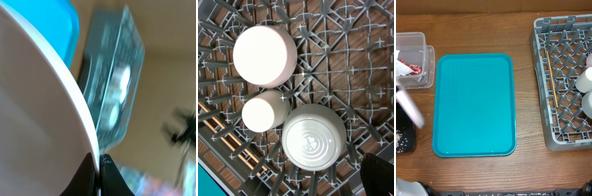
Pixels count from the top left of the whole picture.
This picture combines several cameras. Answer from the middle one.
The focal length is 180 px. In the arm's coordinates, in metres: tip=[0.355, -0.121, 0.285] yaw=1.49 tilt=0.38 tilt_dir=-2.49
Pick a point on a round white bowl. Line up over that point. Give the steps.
Round white bowl: at (313, 142)
Where the gripper would land: (312, 95)
Offset right in the picture ≈ 0.010 m
Offset up in the picture ≈ -0.066 m
Picture right, in the arm's axes = (cos(yaw), sin(yaw)) = (cos(1.49), sin(1.49)) = (0.081, 0.997)
Picture up, in the arm's axes = (-sin(yaw), cos(yaw)) = (-0.997, 0.081)
Move = offset right * picture right + offset up * picture up = 0.010 * (0.081, 0.997) + (-0.066) * (-0.997, 0.081) = (0.067, 0.005) m
Goal = tip + move = (0.355, -0.121) + (0.067, 0.005) = (0.422, -0.116) m
Length of the move = sqrt(0.067^2 + 0.005^2) = 0.067 m
Lined up before moving (within 0.02 m)? 0.067 >= 0.02, so no
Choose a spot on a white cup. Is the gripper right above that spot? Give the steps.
White cup: at (263, 111)
Where the gripper would land: (312, 95)
Offset right in the picture ≈ -0.071 m
Offset up in the picture ≈ -0.017 m
Picture right, in the arm's axes = (cos(yaw), sin(yaw)) = (cos(1.49), sin(1.49)) = (0.081, 0.997)
Picture up, in the arm's axes = (-sin(yaw), cos(yaw)) = (-0.997, 0.081)
Move = offset right * picture right + offset up * picture up = -0.071 * (0.081, 0.997) + (-0.017) * (-0.997, 0.081) = (0.011, -0.072) m
Goal = tip + move = (0.355, -0.121) + (0.011, -0.072) = (0.366, -0.193) m
Length of the move = sqrt(0.011^2 + (-0.072)^2) = 0.073 m
Lined up (within 0.02 m)? 0.073 >= 0.02, so no
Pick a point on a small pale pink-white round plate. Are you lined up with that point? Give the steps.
Small pale pink-white round plate: at (265, 54)
Where the gripper would land: (312, 95)
Offset right in the picture ≈ -0.073 m
Offset up in the picture ≈ 0.075 m
Picture right, in the arm's axes = (cos(yaw), sin(yaw)) = (cos(1.49), sin(1.49)) = (0.081, 0.997)
Picture up, in the arm's axes = (-sin(yaw), cos(yaw)) = (-0.997, 0.081)
Move = offset right * picture right + offset up * picture up = -0.073 * (0.081, 0.997) + 0.075 * (-0.997, 0.081) = (-0.081, -0.067) m
Goal = tip + move = (0.355, -0.121) + (-0.081, -0.067) = (0.274, -0.188) m
Length of the move = sqrt((-0.081)^2 + (-0.067)^2) = 0.105 m
Lined up (within 0.02 m)? 0.105 >= 0.02, so no
